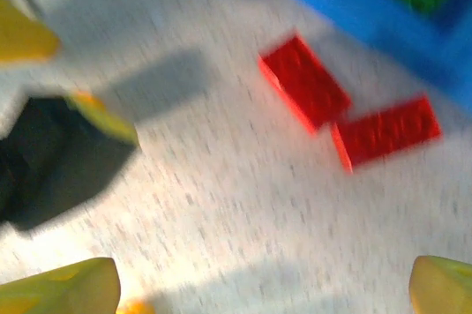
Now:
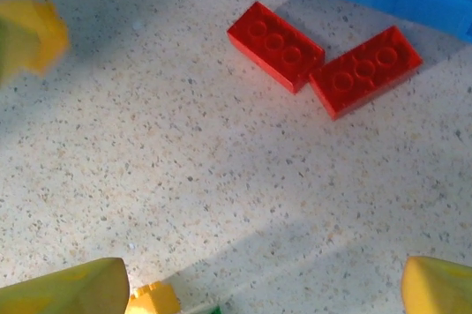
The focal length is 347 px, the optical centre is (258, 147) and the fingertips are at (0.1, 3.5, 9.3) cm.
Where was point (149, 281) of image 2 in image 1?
[131, 297]
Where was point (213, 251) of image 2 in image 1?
[202, 278]
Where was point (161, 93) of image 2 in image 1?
[172, 99]
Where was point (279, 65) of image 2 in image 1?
[304, 104]
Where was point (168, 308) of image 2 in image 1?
out of view
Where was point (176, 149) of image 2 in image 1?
[178, 164]
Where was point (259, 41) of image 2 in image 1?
[290, 74]
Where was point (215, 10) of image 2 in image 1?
[245, 22]
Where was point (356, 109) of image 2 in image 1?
[369, 165]
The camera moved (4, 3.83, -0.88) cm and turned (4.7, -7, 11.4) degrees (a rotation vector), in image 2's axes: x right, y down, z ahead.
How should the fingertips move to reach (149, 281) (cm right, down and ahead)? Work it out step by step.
In image 1: (131, 297)
Lens distortion: small
With the camera's turn undone = (131, 297) rotated by (-4.7, 7, -11.4) degrees = (208, 345)
Disparity in y = 345 - 281 = 64 px
Pixels from centre = 345 - 147 = 198 px
Depth = (focal length * move down - pixels from centre * move ahead) / disparity = (347 * 3.83 - 198 * (-0.88)) / 64 = (1329.01 - (-174.24)) / 64 = 1503.25 / 64 = 23.5 cm
Right of the camera: about -7.4 cm
Down from the camera: about 9.2 cm
From the fingertips = (right, down, depth) - fingertips = (-7.4, 9.2, 23.5) - (0.1, 3.5, 9.3) = (-7.5, 5.7, 14.2) cm
Between the fingers? no
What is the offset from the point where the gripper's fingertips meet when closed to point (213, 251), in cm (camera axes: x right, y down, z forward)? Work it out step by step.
In image 1: (202, 278)
Lens distortion: small
With the camera's turn undone = (202, 278) rotated by (-4.7, 7, -11.4) degrees = (274, 315)
Disparity in y = 315 - 251 = 64 px
Pixels from centre = 315 - 147 = 168 px
Depth = (focal length * move down - pixels from centre * move ahead) / disparity = (347 * 3.83 - 168 * (-0.88)) / 64 = (1329.01 - (-147.84)) / 64 = 1476.85 / 64 = 23.1 cm
Right of the camera = (x - centre x) * depth / focal length = (213 - 258) * 23.1 / 347 = -3.0 cm
Down from the camera = (y - centre y) * depth / focal length = (251 - 147) * 23.1 / 347 = 6.9 cm
From the fingertips = (right, down, depth) - fingertips = (-3.0, 6.9, 23.1) - (0.1, 3.5, 9.3) = (-3.1, 3.4, 13.8) cm
Between the fingers? no
